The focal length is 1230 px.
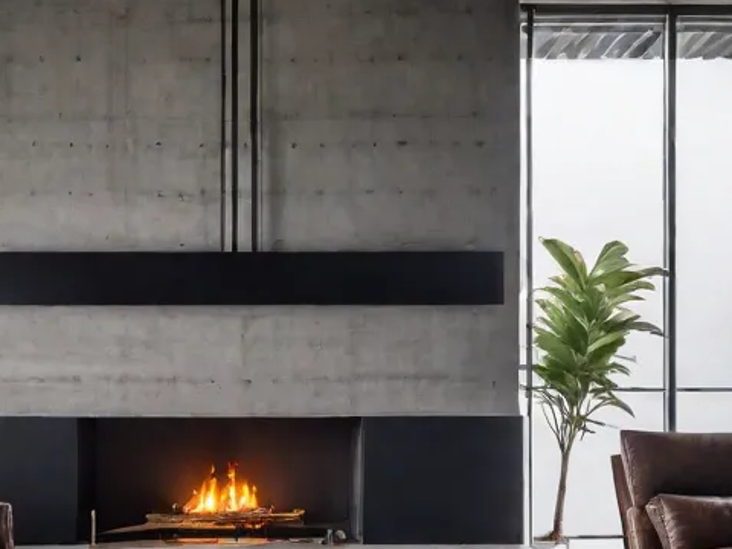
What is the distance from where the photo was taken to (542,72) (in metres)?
7.71

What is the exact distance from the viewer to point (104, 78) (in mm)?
6501

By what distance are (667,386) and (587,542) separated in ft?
3.51

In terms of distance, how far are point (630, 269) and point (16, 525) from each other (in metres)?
3.80

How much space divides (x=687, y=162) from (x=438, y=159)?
198 centimetres

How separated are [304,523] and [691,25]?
388 cm

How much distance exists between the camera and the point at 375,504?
6439 mm

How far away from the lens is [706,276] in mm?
7787

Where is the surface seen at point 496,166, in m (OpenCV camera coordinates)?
(0.68, -0.57, 6.66)

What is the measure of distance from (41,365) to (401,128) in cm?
229

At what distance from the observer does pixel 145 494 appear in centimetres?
671

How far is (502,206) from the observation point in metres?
6.65

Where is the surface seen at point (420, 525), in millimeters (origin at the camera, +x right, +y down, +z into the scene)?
(283, 1323, 6460)

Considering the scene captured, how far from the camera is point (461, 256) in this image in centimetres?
652

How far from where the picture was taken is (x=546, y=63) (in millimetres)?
7739

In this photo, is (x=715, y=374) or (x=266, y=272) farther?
(x=715, y=374)

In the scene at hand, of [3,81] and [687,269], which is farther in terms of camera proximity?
[687,269]

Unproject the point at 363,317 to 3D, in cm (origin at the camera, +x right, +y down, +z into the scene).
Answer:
(-2, 23, 653)

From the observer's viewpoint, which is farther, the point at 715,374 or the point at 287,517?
the point at 715,374

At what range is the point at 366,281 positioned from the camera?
21.2ft

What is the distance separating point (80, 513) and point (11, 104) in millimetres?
2216
